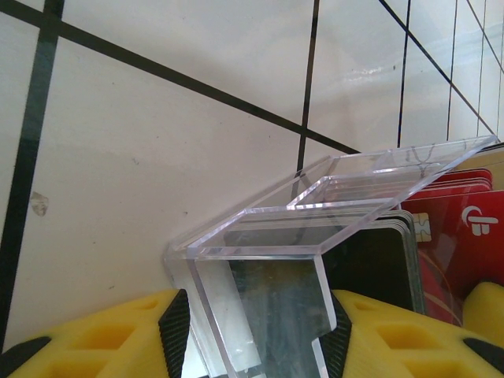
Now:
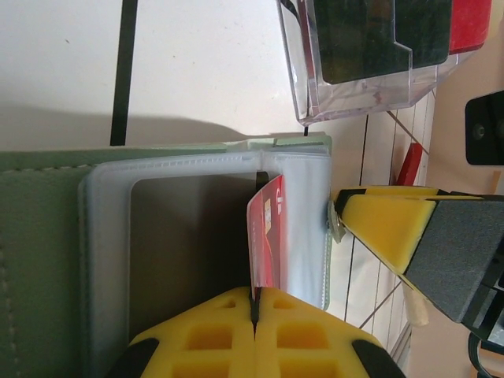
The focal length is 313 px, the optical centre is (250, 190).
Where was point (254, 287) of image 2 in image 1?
moved
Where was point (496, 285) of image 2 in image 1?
out of view
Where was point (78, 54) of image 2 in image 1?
out of view
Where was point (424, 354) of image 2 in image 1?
out of view
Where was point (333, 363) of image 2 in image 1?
on the gripper
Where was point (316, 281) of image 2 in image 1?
out of view
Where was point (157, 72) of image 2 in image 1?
out of view
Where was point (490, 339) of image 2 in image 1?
out of view
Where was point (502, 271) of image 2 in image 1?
out of view
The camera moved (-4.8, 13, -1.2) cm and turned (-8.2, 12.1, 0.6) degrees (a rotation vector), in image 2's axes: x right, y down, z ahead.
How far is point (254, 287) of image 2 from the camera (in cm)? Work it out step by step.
Match in image 1: it moved, so can't triangulate
Estimated depth ≈ 8.3 cm
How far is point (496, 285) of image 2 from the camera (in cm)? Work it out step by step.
Match in image 1: out of view, so can't triangulate
Estimated depth ≈ 14.1 cm
